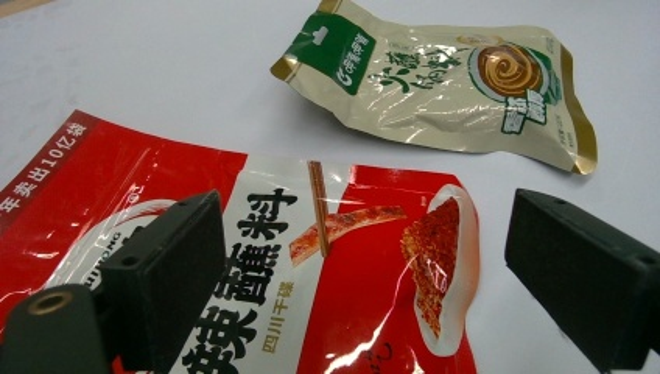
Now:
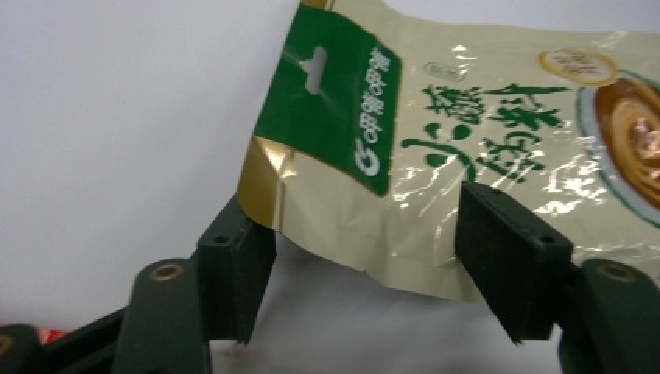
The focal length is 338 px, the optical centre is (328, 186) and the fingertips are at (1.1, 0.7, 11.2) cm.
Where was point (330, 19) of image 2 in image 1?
[333, 16]
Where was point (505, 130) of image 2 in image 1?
[429, 70]
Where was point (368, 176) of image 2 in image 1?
[344, 85]
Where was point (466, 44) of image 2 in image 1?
[418, 34]
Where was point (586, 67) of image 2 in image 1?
[483, 40]
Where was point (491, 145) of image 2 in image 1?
[420, 77]
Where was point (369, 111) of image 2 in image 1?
[350, 59]
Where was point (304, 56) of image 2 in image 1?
[314, 29]
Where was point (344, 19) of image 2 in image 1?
[342, 17]
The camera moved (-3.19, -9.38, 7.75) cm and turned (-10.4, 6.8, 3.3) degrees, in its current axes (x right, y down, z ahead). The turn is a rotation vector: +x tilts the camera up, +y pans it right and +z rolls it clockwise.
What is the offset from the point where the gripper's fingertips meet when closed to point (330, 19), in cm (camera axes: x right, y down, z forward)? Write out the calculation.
Match in image 1: (333, 16)
Lens distortion: small
With the camera's turn undone = (333, 16) rotated by (10.4, -6.8, -3.3) degrees = (278, -70)
Parallax in y = -70 - 19 = -89 px
Pixels from centre = -70 - 186 = -256 px
Depth = (focal length * move down - pixels from centre * move ahead) / parallax = (338 * (-9.38) - (-256) * 7.75) / (-89) = (-3170.44 - (-1984)) / (-89) = -1186.44 / (-89) = 13.3 cm
Right of the camera = (x - centre x) * depth / focal length = (330 - 328) * 13.3 / 338 = 0.1 cm
Down from the camera = (y - centre y) * depth / focal length = (19 - 186) * 13.3 / 338 = -6.6 cm
Offset = (right, down, depth) - fingertips = (0.1, -6.6, 13.3) - (1.1, 0.7, 11.2) = (-1.0, -7.3, 2.1) cm
Between the fingers? no
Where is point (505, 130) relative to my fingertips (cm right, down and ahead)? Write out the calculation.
Match in image 1: (429, 70)
Lens distortion: small
With the camera's turn undone = (429, 70) rotated by (10.4, -6.8, -3.3) degrees = (384, -4)
Parallax in y = -4 - 130 = -134 px
Pixels from centre = -4 - 186 = -190 px
Depth = (focal length * move down - pixels from centre * move ahead) / parallax = (338 * (-9.38) - (-190) * 7.75) / (-134) = (-3170.44 - (-1472.5)) / (-134) = -1697.94 / (-134) = 12.7 cm
Right of the camera = (x - centre x) * depth / focal length = (505 - 328) * 12.7 / 338 = 6.7 cm
Down from the camera = (y - centre y) * depth / focal length = (130 - 186) * 12.7 / 338 = -2.1 cm
Offset = (right, down, depth) - fingertips = (6.7, -2.1, 12.7) - (1.1, 0.7, 11.2) = (5.6, -2.8, 1.5) cm
Between the fingers? no
